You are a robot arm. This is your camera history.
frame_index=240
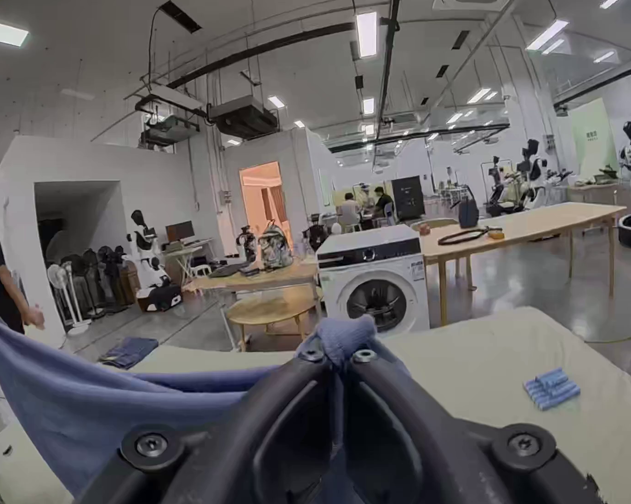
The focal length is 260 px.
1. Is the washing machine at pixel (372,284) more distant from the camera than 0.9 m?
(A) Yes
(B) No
A
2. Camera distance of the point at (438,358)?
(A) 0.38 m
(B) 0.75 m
B
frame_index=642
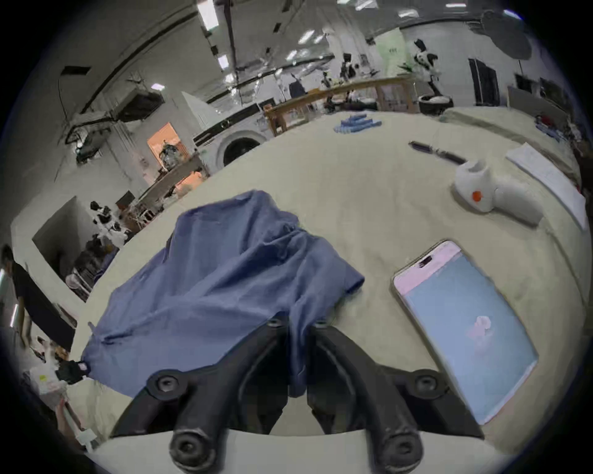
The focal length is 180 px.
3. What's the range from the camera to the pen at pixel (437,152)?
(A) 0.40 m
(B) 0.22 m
B
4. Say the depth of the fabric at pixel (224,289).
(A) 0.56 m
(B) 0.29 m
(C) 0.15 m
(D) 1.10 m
C
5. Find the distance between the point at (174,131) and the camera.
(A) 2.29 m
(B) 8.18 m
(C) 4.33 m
C
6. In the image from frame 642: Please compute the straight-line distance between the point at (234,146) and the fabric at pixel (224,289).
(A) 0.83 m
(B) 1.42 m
B
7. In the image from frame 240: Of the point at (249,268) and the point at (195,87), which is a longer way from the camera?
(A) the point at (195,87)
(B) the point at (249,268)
A
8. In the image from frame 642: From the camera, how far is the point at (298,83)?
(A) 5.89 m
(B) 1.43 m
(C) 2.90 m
B
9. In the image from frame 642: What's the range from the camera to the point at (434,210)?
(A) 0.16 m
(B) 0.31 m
A
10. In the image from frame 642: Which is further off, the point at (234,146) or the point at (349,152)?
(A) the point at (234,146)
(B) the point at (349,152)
A
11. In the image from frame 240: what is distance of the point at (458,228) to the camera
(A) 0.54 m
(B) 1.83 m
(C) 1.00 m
B
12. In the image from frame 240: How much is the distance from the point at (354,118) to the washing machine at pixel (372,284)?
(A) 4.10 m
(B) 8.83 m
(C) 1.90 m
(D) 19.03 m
B
